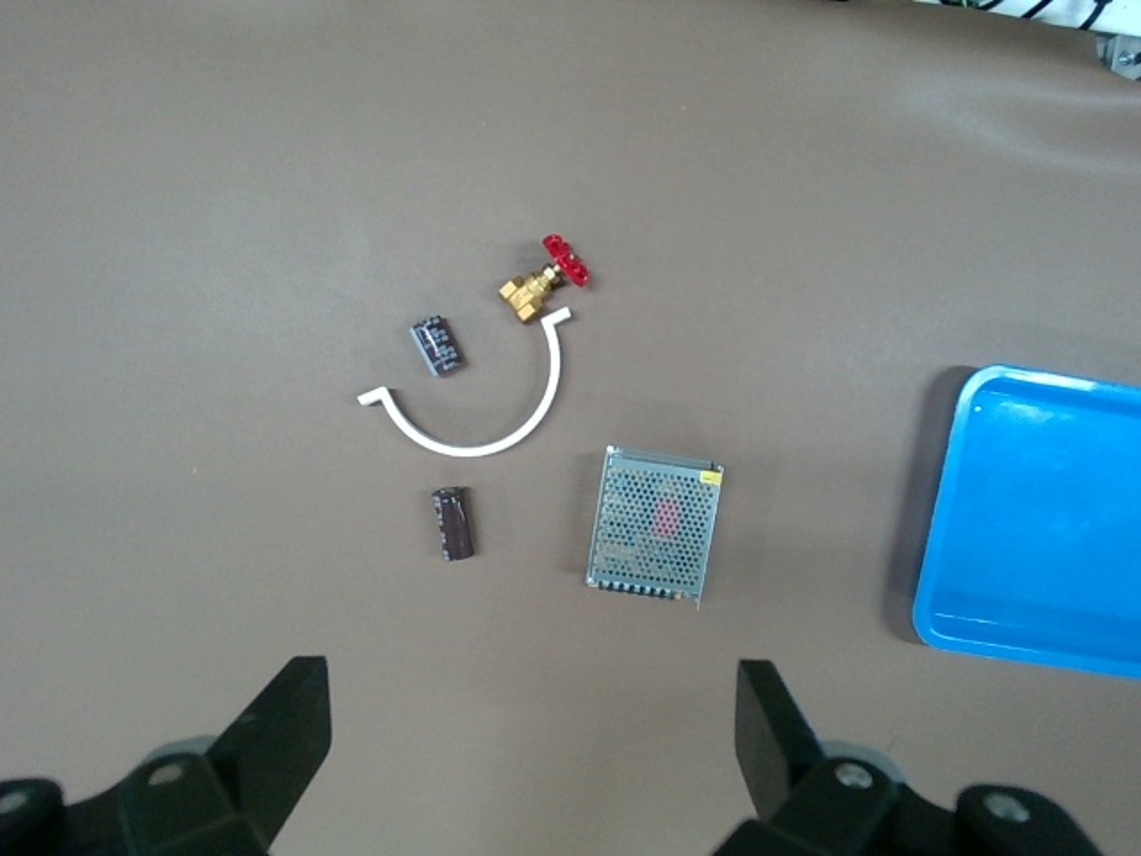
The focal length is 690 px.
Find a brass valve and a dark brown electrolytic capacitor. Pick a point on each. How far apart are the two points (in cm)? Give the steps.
Brass valve: pixel (525, 293), depth: about 59.2 cm
Dark brown electrolytic capacitor: pixel (450, 500), depth: about 60.8 cm
Offset across the image: about 19.0 cm
Depth offset = 60.8 - 59.2 = 1.6 cm
Straight-line distance = sqrt(offset across the image^2 + depth offset^2) = sqrt(19.0^2 + 1.6^2) = 19.1 cm
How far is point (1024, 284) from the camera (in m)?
0.63
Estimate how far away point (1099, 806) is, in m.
0.68
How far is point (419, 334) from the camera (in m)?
0.59
